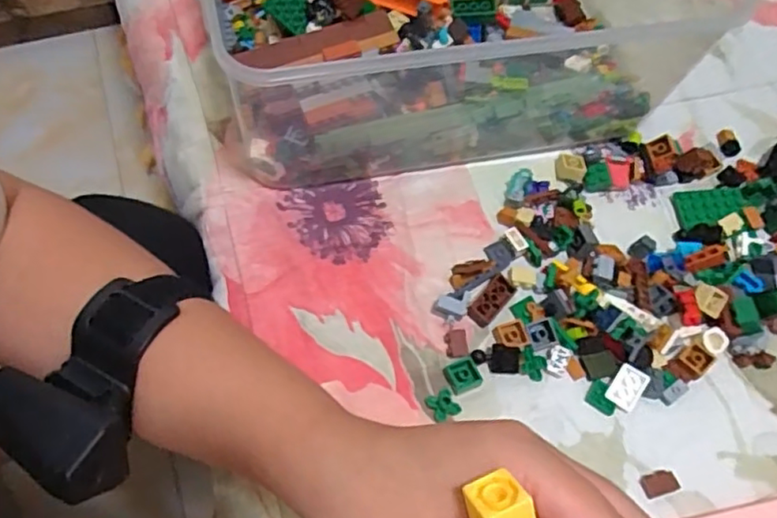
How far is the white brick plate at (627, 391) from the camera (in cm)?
36.1
